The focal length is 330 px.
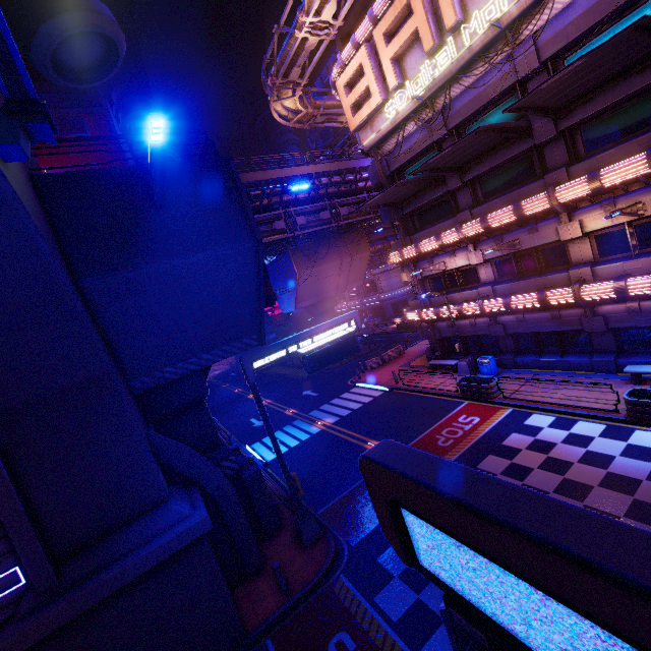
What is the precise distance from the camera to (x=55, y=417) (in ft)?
25.8

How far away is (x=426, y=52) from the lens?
16.4m

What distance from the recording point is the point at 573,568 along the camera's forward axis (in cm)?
126

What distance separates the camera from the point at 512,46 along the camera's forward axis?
14688 mm

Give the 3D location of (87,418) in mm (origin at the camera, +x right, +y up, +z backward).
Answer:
(-5963, -2337, -8172)

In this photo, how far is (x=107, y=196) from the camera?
8.47 m

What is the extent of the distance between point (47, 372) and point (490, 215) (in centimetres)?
1961

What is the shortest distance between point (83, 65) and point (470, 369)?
2311 cm

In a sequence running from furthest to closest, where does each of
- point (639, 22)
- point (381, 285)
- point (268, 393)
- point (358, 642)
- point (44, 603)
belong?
point (381, 285)
point (268, 393)
point (639, 22)
point (358, 642)
point (44, 603)

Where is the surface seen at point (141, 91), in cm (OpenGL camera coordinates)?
(-3139, 4009, -5566)

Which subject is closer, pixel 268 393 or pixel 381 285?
pixel 268 393

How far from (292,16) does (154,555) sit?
98.4 meters

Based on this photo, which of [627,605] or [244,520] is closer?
[627,605]

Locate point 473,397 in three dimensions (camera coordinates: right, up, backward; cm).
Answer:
(841, -408, -1850)

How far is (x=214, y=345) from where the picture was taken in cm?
1211

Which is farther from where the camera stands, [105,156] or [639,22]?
[105,156]

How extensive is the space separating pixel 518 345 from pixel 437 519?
70.6 feet

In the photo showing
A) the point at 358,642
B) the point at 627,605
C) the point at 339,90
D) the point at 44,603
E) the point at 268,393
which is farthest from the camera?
the point at 268,393

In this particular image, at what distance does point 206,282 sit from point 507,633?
10.1 meters

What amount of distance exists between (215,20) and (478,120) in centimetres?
7581

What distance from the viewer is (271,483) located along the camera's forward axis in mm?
16828

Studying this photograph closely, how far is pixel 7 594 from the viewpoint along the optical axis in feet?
23.6

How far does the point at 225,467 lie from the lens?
12797 mm
